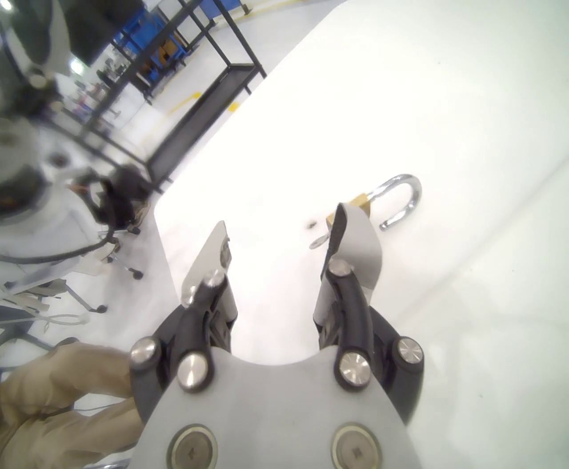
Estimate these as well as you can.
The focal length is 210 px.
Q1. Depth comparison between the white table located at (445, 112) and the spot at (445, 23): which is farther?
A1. The spot at (445, 23) sits farther back.

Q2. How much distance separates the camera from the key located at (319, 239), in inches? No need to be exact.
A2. It's about 8 inches away.

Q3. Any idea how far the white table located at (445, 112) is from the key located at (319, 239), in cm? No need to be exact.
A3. Best guess: 17 centimeters.

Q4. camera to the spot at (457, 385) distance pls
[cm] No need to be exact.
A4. Its depth is about 11 centimeters.

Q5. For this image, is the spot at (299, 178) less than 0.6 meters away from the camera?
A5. yes

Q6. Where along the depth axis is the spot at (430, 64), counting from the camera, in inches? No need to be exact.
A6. Maybe 9 inches.

